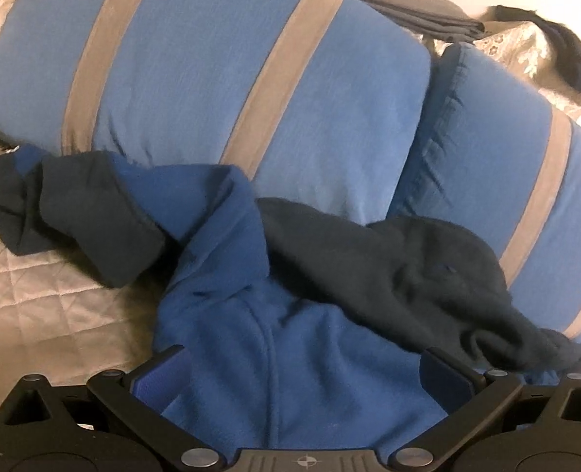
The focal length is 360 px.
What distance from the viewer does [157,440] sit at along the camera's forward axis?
6.2cm

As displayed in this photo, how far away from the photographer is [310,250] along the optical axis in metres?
0.344

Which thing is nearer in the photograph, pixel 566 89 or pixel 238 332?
pixel 238 332

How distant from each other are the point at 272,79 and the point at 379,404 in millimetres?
339

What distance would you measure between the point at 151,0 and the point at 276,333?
0.376 meters

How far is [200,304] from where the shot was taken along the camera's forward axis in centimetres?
27.9

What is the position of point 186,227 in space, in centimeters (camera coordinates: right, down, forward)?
(-8.1, -0.8, 27.5)

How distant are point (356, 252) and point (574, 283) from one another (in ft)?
1.291

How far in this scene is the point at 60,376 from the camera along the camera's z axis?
0.221 metres

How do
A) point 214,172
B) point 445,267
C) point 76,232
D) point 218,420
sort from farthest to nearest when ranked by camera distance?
point 445,267 → point 214,172 → point 76,232 → point 218,420

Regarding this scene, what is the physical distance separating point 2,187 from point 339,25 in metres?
0.411

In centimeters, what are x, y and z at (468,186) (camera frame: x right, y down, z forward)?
(22.3, -6.7, 41.4)

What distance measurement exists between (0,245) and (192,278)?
0.230m

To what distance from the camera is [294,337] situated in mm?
293

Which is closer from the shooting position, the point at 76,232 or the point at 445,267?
the point at 76,232

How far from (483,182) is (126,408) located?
45.6 cm

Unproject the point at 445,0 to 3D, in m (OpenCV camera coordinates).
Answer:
(0.271, -0.436, 0.508)

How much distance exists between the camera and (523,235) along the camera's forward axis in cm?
42.5

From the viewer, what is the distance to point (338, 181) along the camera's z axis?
40.6cm

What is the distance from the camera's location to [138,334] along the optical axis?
11.12 inches

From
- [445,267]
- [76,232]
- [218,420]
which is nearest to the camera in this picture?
[218,420]

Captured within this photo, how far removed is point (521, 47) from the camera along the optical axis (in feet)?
1.472

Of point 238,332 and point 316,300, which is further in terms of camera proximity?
point 316,300
